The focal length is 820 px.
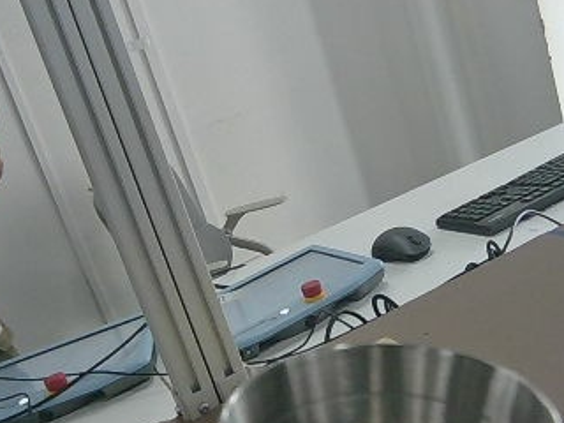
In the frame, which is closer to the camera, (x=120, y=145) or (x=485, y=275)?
(x=120, y=145)

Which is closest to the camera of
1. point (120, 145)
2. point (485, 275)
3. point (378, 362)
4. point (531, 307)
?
point (378, 362)

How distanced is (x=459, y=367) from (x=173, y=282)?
19.59 inches

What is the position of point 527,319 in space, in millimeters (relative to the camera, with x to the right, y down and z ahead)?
(210, 93, 689)

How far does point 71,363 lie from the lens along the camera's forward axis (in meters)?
1.18

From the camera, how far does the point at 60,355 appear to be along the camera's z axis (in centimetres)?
122.2

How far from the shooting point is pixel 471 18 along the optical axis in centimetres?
253.6

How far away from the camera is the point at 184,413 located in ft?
2.31

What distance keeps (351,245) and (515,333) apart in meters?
0.69

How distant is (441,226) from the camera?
4.309 ft

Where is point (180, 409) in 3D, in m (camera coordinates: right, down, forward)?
(-0.087, 0.171, 0.705)

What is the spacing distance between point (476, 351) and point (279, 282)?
1.919 ft

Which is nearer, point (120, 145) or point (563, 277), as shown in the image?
point (120, 145)

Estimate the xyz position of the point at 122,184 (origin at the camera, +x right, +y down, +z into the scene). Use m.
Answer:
(-0.127, -0.021, 0.662)

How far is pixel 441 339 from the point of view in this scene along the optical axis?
0.70 meters

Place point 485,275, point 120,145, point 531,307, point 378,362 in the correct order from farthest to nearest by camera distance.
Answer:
point 485,275
point 531,307
point 120,145
point 378,362

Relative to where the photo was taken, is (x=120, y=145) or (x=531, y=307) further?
(x=531, y=307)

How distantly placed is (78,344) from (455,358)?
3.612 ft

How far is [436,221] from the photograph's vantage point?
1.34 metres

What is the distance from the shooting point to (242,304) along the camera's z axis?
1195mm

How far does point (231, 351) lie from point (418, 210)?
2.616 ft

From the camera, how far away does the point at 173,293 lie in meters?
0.68

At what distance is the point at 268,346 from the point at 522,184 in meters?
0.55
